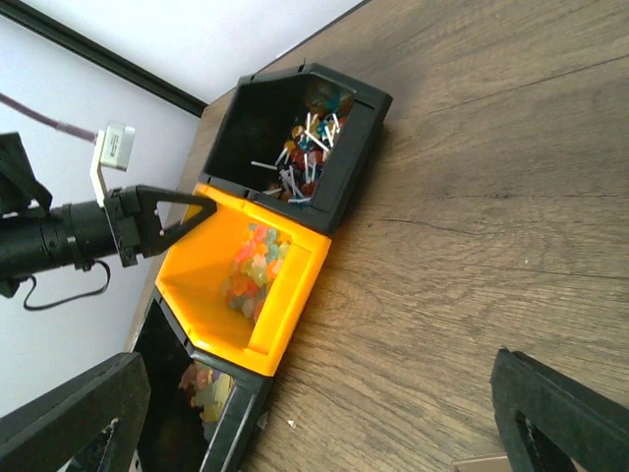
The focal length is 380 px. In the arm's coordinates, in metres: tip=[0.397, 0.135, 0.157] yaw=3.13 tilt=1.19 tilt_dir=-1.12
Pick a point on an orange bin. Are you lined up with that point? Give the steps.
Orange bin: at (198, 265)
Going straight down, the gripper lands at: (547, 418)
Gap right in the picture ≈ -0.298 m
Gap up in the picture ≈ 0.173 m
Picture right, in the arm's axes = (cos(yaw), sin(yaw)) = (cos(3.13), sin(3.13)) = (-1.000, 0.012)
Picture up, in the arm's axes = (-sin(yaw), cos(yaw)) = (-0.012, -1.000)
Move = gap right × picture right + gap up × picture up = -0.298 × (-1.000, 0.012) + 0.173 × (-0.012, -1.000) = (0.296, -0.177) m
New position = tip + move = (0.397, 0.135) + (0.296, -0.177) = (0.693, -0.042) m
Length of the move = √(0.296² + (-0.177)²) = 0.345 m
Lined up (within 0.02 m)? 0.345 ≥ 0.02, so no
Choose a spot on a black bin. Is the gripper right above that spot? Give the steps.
Black bin: at (276, 102)
Going straight down, the gripper lands at: (547, 418)
Gap right in the picture ≈ -0.160 m
Gap up in the picture ≈ 0.312 m
Picture right, in the arm's axes = (cos(yaw), sin(yaw)) = (cos(3.13), sin(3.13)) = (-1.000, 0.012)
Picture up, in the arm's axes = (-sin(yaw), cos(yaw)) = (-0.012, -1.000)
Move = gap right × picture right + gap up × picture up = -0.160 × (-1.000, 0.012) + 0.312 × (-0.012, -1.000) = (0.156, -0.314) m
New position = tip + move = (0.397, 0.135) + (0.156, -0.314) = (0.553, -0.179) m
Length of the move = √(0.156² + (-0.314)²) = 0.351 m
Lined up (within 0.02 m)? 0.351 ≥ 0.02, so no
